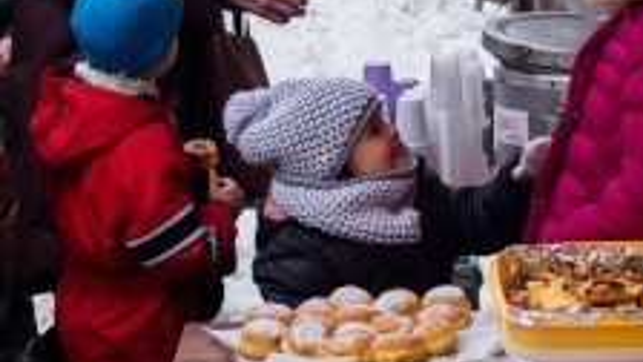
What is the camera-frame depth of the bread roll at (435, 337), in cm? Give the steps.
Opposite edges: (432, 316), (432, 358)
Actual span parallel to the image plane ≈ 6.6 cm
Span in the image = 358 - 316 = 42 px
Focal length ≈ 1840 px
Distance from the camera = focal length * actual span / span in the image = 1840 * 6.6 / 42 = 289.1 cm
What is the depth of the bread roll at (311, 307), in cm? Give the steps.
Opposite edges: (294, 310), (334, 313)
Actual span parallel to the image plane ≈ 6.7 cm
Span in the image = sqrt((334 - 294)^2 + (313 - 310)^2) = 40 px
Distance from the camera = focal length * actual span / span in the image = 1840 * 6.7 / 40 = 308.2 cm
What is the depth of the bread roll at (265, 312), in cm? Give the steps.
Opposite edges: (245, 313), (293, 313)
Actual span parallel to the image plane ≈ 7.9 cm
Span in the image = 293 - 245 = 48 px
Distance from the camera = focal length * actual span / span in the image = 1840 * 7.9 / 48 = 302.8 cm
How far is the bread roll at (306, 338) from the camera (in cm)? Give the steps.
Opposite edges: (309, 314), (309, 358)
Actual span parallel to the image plane ≈ 7.0 cm
Span in the image = 358 - 314 = 44 px
Distance from the camera = focal length * actual span / span in the image = 1840 * 7.0 / 44 = 292.7 cm
